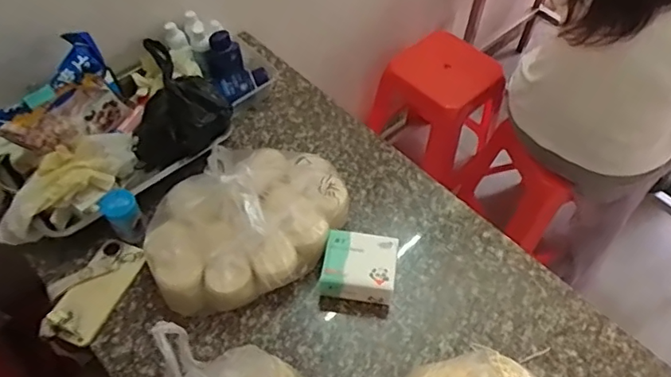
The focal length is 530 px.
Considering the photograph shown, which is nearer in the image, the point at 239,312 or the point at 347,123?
the point at 239,312

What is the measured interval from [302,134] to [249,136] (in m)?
0.099

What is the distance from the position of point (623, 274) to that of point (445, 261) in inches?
42.81

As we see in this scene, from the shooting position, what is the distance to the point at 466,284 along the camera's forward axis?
2.782 feet

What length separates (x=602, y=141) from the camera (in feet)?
3.676

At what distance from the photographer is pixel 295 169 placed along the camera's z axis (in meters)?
0.844

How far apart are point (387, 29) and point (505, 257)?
95.0 centimetres

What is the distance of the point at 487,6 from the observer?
1755 millimetres

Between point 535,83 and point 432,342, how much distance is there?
0.690 meters

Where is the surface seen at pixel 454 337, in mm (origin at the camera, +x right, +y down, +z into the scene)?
(180, 225, 797)

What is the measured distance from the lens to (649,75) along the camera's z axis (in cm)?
98.1

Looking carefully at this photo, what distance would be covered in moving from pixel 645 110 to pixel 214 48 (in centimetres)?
85.4

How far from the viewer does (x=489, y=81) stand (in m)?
1.532

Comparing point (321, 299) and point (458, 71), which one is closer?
point (321, 299)

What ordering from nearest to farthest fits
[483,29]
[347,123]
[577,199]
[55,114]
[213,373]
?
[213,373], [55,114], [347,123], [577,199], [483,29]

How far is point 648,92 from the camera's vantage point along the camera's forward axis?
3.304ft

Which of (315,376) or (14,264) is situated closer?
(315,376)

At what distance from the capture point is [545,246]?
148.4cm

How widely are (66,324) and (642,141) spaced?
110.6 cm

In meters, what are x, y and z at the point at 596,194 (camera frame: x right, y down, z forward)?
(0.636, 0.014, 1.273)

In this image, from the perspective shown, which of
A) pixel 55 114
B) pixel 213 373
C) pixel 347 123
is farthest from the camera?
pixel 347 123

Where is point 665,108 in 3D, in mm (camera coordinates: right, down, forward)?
(653, -158, 1025)

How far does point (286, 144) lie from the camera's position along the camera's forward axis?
101.0 cm
